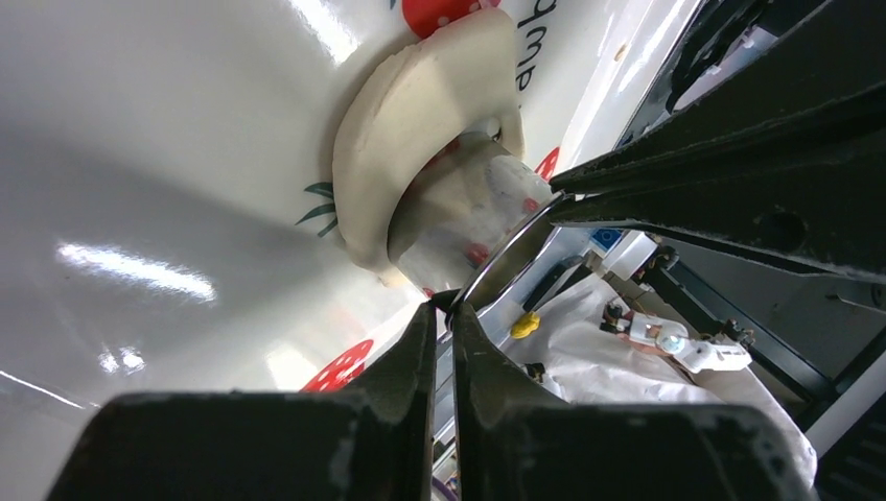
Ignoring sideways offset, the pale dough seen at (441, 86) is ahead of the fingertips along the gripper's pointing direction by 0.012 meters.
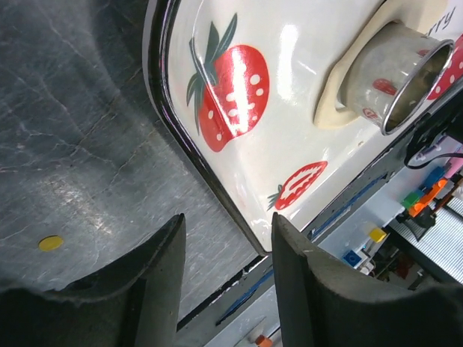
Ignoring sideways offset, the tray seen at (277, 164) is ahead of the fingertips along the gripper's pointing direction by 0.065 meters.
